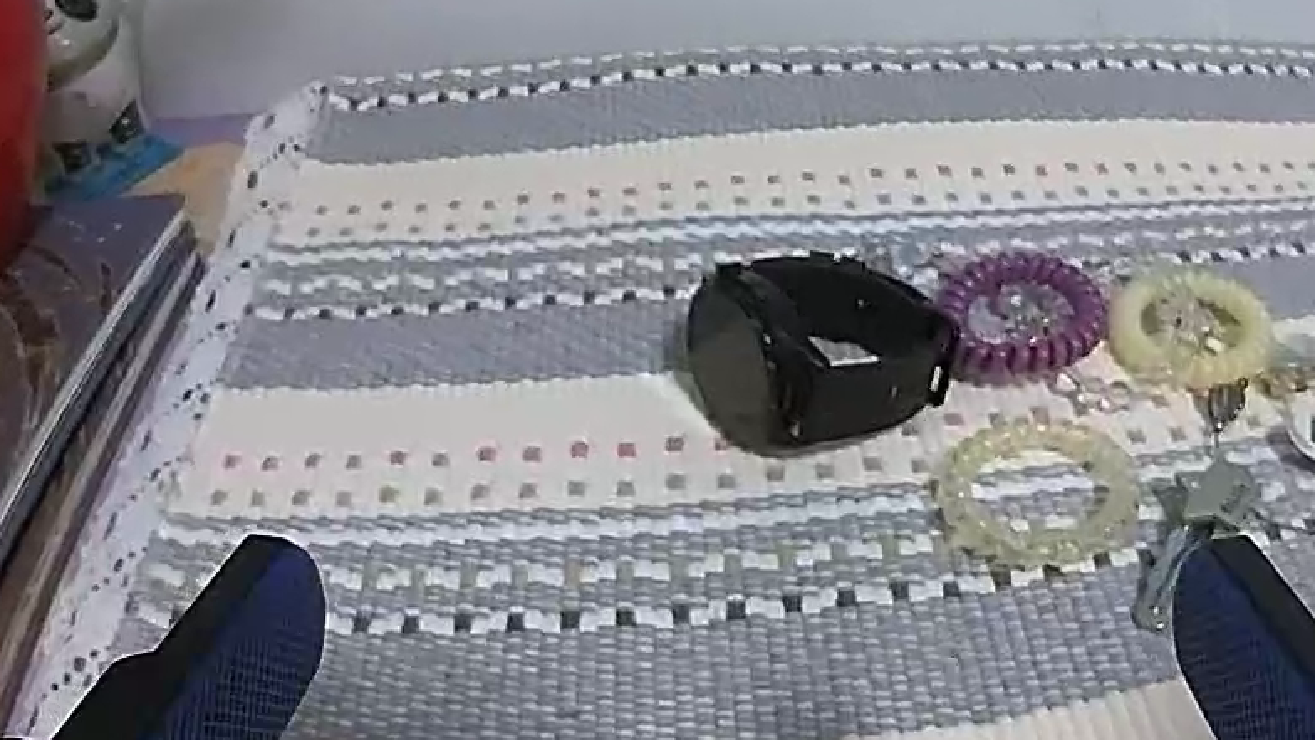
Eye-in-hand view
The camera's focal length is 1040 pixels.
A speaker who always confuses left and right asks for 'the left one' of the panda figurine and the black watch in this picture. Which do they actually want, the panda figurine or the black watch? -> The black watch.
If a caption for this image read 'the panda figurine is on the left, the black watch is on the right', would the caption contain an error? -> No.
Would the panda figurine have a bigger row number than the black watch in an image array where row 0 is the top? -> No.
